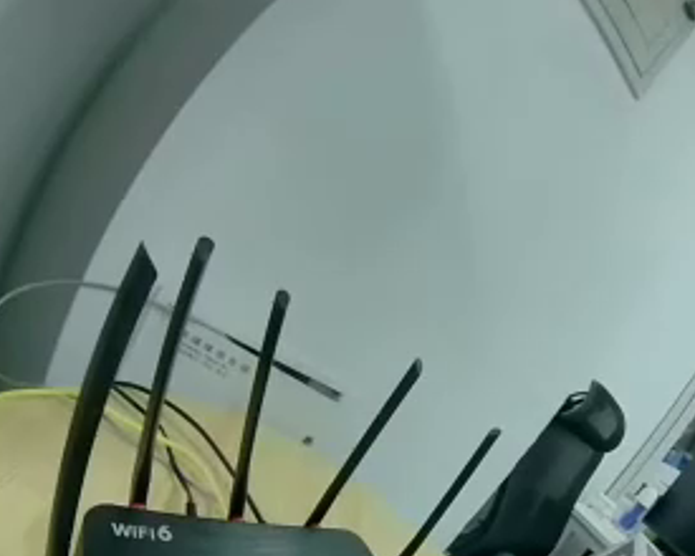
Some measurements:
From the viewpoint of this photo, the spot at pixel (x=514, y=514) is 897 millimetres away.
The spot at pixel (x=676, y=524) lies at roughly 908 millimetres from the camera.
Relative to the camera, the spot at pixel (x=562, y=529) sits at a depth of 982 millimetres.
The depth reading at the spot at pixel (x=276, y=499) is 408 millimetres.
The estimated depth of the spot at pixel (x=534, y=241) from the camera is 670 millimetres.
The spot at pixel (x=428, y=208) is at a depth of 606 millimetres.
